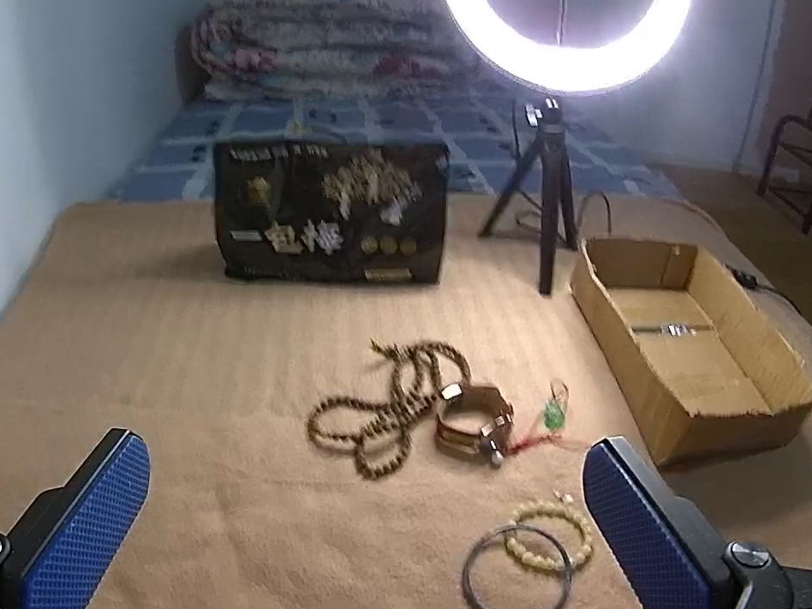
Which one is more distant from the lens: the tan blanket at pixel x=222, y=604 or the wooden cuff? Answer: The wooden cuff
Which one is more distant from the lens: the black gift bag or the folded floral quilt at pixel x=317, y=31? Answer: The folded floral quilt
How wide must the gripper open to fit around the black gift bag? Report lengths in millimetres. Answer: 143 millimetres
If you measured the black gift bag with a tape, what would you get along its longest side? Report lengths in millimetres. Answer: 234 millimetres
